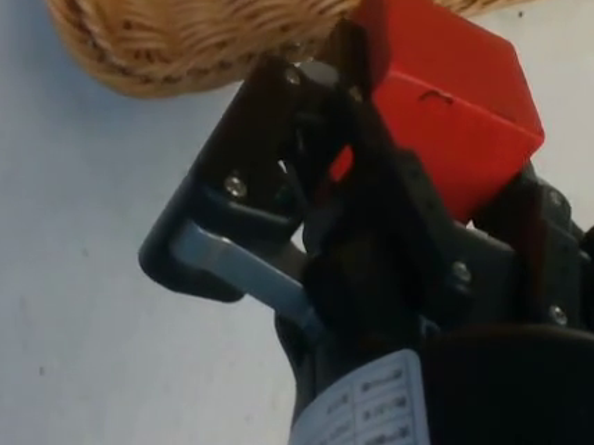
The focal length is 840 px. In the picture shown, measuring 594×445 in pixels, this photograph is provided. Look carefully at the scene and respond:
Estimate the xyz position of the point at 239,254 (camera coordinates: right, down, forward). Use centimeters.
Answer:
(-1.0, 0.6, 15.0)

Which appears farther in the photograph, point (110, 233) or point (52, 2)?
point (110, 233)

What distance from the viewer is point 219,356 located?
457 millimetres

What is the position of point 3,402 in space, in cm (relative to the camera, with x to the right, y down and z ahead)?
(-14.5, 8.9, 42.4)

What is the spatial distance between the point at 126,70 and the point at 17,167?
10.0 centimetres

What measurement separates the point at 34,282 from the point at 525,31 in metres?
0.27

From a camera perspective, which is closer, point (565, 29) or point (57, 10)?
point (57, 10)

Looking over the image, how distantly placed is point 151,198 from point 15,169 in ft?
0.20

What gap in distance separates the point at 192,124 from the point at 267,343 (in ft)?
0.46

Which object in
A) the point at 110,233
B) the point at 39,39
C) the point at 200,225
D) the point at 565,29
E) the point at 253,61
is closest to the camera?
the point at 200,225

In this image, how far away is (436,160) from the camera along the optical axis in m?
0.21

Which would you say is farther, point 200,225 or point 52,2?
point 52,2

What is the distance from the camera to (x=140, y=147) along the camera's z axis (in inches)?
14.93

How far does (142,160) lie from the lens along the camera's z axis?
38.2 centimetres

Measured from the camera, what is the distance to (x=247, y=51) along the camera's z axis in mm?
299

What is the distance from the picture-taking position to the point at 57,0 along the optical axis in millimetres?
270

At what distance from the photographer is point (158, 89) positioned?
296mm

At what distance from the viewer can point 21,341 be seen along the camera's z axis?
16.11 inches

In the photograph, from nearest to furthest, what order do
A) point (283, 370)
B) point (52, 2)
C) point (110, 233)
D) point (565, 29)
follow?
point (52, 2)
point (110, 233)
point (565, 29)
point (283, 370)

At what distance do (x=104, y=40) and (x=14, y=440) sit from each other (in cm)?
24.6

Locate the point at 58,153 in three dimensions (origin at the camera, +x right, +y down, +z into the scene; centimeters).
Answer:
(-10.3, -3.0, 36.7)

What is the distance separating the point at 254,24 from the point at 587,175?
25.3 centimetres

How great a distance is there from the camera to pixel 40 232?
1.256ft
